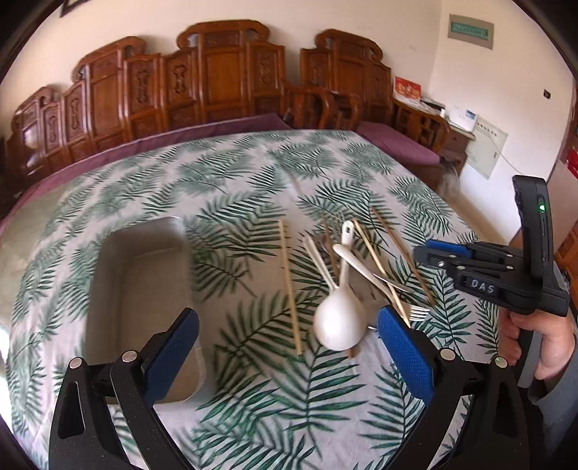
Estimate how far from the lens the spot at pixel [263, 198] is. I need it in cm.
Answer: 36.9 cm
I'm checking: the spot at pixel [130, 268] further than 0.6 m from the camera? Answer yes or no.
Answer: no
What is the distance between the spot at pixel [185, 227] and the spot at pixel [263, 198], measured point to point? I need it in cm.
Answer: 13.8 cm
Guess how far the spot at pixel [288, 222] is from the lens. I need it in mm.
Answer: 330 mm
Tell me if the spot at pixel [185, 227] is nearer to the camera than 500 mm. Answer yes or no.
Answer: yes
